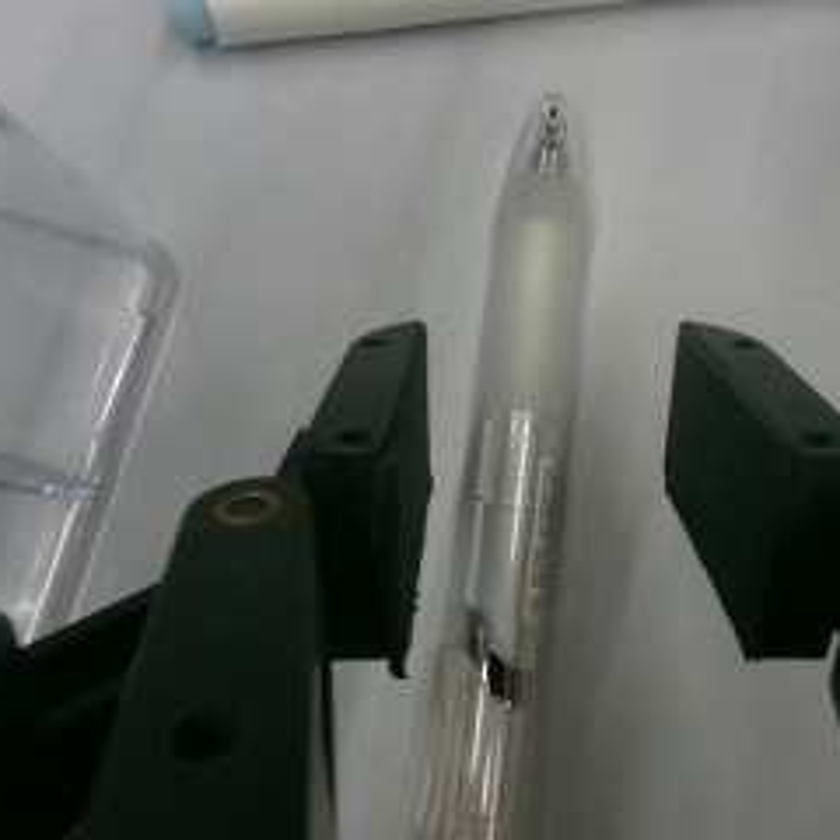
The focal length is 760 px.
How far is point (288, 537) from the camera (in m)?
0.069
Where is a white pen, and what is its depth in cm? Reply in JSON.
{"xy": [540, 232], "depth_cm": 12.9}
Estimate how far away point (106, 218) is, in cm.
13.1
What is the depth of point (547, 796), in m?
0.118
